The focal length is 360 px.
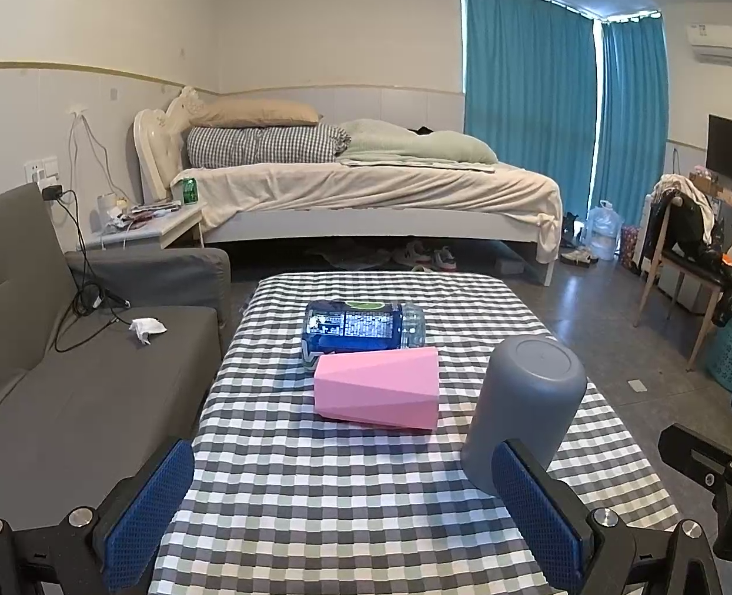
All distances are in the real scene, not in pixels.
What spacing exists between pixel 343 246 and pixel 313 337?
1.930 m

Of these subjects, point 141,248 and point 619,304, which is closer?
point 141,248

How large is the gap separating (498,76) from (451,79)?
0.479 m

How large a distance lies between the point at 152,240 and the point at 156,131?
0.790m

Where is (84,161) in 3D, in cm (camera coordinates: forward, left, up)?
(102.6, 107.6, 57.7)

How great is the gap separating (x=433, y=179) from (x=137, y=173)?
57.08 inches

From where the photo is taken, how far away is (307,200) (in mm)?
1639

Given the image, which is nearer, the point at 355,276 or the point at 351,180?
the point at 355,276

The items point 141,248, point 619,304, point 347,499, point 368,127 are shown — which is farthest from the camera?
point 368,127

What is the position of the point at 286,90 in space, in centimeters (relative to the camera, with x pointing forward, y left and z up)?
(270.9, 64.3, 181.0)

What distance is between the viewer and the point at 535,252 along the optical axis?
1.952 m

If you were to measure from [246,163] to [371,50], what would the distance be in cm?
187.9

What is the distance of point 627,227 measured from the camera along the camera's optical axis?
2.384 meters

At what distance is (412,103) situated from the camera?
2869 mm

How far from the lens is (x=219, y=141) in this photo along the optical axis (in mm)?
1659

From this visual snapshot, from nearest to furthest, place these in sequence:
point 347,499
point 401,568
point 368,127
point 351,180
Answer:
point 401,568
point 347,499
point 351,180
point 368,127

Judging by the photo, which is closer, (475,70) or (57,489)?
(57,489)

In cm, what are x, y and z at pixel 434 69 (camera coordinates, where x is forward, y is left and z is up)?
(275.1, -64.1, 206.8)

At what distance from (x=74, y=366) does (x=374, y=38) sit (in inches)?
126.88

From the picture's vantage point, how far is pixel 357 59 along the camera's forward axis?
266.0 cm

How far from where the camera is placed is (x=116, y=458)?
0.443 m

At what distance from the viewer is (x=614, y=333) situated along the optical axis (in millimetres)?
1469

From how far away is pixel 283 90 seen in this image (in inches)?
106.53
